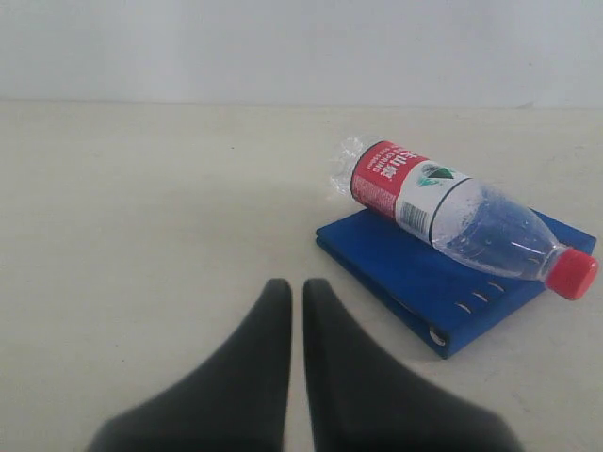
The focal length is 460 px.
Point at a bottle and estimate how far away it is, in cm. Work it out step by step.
Pixel: (448, 209)
Opposite edges: (446, 254), (482, 183)
Size in the image = sqrt((482 - 446)^2 + (254 - 183)^2) = 80 px
Physical size ≈ 5.3 cm
Distance from the camera = focal length * physical size / size in the image = 460 * 5.3 / 80 = 30.5 cm
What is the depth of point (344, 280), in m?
0.389
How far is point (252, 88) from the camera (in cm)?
68.2
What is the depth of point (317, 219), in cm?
46.0
